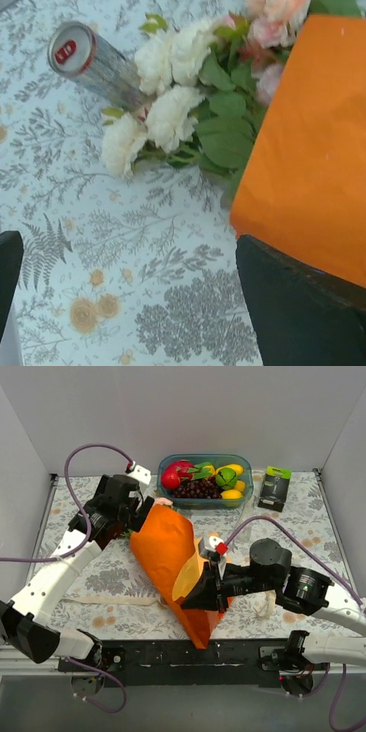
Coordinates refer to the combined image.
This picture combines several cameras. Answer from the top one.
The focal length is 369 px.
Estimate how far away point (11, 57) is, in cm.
56.2
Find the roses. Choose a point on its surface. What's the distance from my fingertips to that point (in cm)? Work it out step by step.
Where the fingertips would meet: at (127, 242), depth ≈ 14.9 cm
Roses: at (171, 110), depth ≈ 38.1 cm
Ahead = object depth - fingertip depth = 38.1 - 14.9 = 23.2 cm
Right of the fingertips ≈ 4.3 cm
Down from the fingertips ≈ -10.8 cm
Straight-line distance = √(ahead² + right² + down²) = √(23.2² + 4.3² + (-10.8)²) = 25.9 cm
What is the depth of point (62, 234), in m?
0.505
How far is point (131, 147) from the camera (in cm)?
40.3
